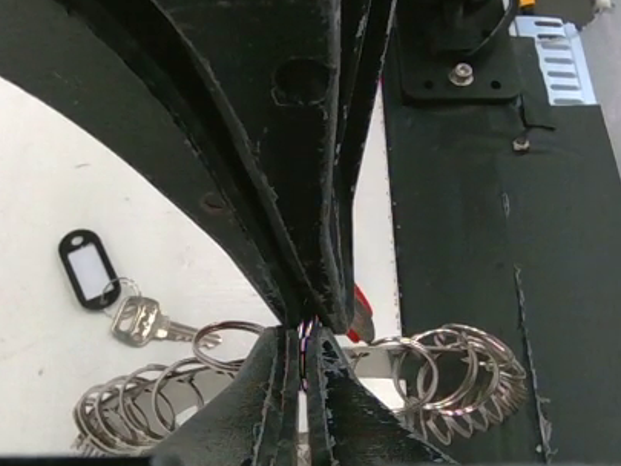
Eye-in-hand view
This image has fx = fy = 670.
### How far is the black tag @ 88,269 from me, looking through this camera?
33.0 centimeters.

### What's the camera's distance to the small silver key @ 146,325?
31.9 centimeters.

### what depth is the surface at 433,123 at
38.3 centimeters.

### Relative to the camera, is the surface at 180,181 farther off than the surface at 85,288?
No.

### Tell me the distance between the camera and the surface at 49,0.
7.5 centimeters.

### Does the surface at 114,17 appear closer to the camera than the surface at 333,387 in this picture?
Yes.

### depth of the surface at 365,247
34.3 centimeters.

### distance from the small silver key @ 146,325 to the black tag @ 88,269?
4.3 centimeters.

